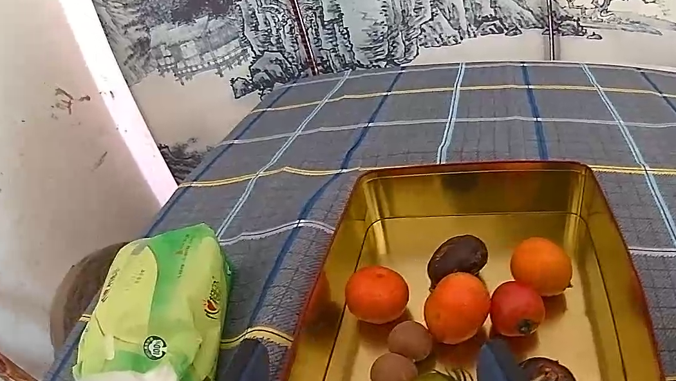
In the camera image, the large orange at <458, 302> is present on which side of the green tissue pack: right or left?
Right
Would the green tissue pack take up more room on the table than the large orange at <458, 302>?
Yes
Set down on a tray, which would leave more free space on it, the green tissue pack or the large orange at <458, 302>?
The large orange
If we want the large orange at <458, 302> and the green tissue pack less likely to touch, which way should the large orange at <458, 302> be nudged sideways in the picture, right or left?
Right
